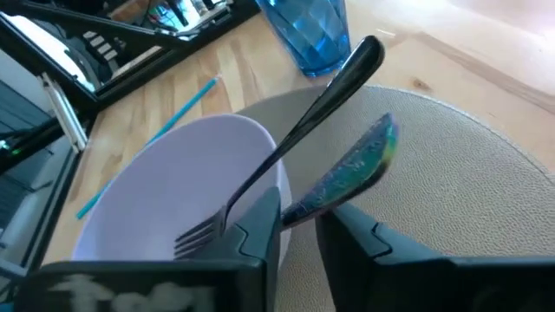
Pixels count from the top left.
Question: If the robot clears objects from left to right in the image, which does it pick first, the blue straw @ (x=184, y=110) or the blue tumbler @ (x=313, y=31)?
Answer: the blue straw

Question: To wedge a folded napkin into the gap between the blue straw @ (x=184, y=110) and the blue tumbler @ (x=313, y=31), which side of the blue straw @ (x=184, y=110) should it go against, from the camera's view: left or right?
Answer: right

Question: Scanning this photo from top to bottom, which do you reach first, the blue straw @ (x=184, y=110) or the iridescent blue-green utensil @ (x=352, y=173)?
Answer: the blue straw

